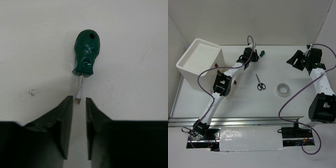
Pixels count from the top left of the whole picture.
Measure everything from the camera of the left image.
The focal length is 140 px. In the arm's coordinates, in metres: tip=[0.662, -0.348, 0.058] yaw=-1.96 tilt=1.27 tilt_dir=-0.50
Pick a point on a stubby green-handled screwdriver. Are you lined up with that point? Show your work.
Stubby green-handled screwdriver: at (86, 54)
Going straight down, the gripper lands at: (73, 104)
Error right in the image: about 0.008 m
Error up in the image: about 0.055 m
Image right, in the arm's axes = (cos(yaw), sin(yaw)) = (cos(-1.96), sin(-1.96)) = (-0.379, -0.925)
Image up, in the arm's axes = (-sin(yaw), cos(yaw)) = (0.925, -0.379)
Move = error right * image right + error up * image up = 0.008 * (-0.379, -0.925) + 0.055 * (0.925, -0.379) = (0.048, -0.028) m
Target = tip + move = (0.662, -0.348) + (0.048, -0.028) = (0.710, -0.376) m
Distance to move = sqrt(0.048^2 + (-0.028)^2) = 0.056 m
Lined up (within 0.02 m)? 0.056 >= 0.02, so no
